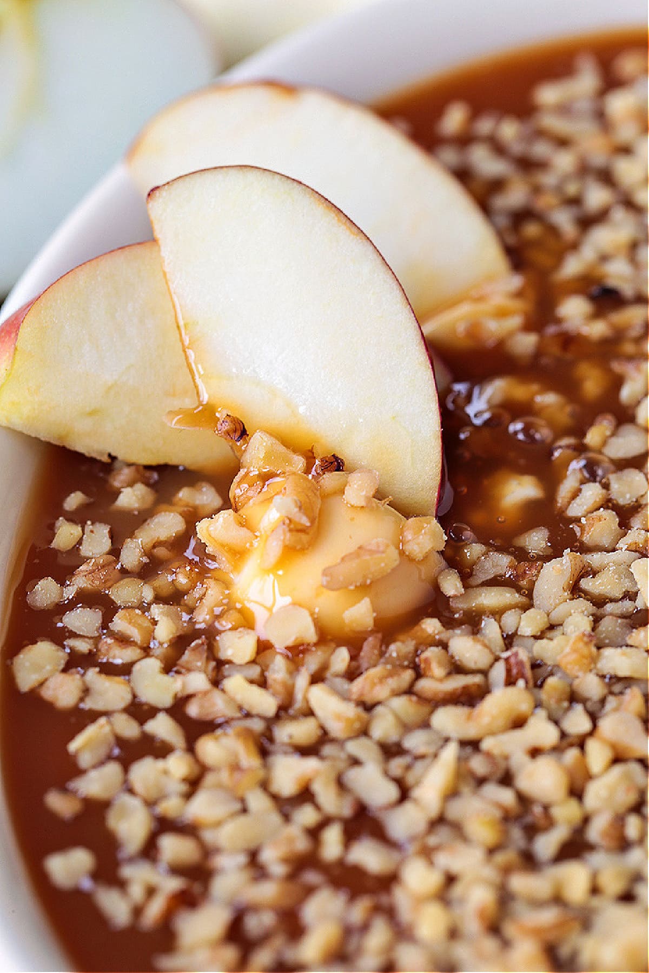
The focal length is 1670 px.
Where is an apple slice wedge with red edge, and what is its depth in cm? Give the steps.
Pixel: (339, 173)
Edge pixels: (176, 103), (506, 258)
Apparent span = sqrt((506 - 176)**2 + (258 - 103)**2) = 365 px
True span ~ 6.0 cm
Distance = focal length * true span / apparent span = 1670 * 6.0 / 365 = 27.5 cm
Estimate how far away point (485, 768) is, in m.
0.216
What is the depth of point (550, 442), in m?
0.253
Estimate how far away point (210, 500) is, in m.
0.248
